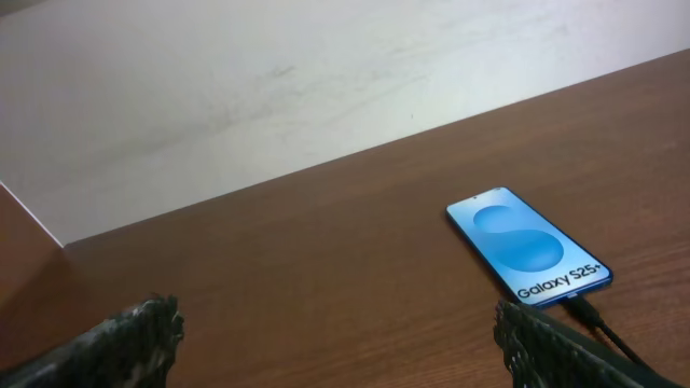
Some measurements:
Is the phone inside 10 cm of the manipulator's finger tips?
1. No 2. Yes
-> 1. No
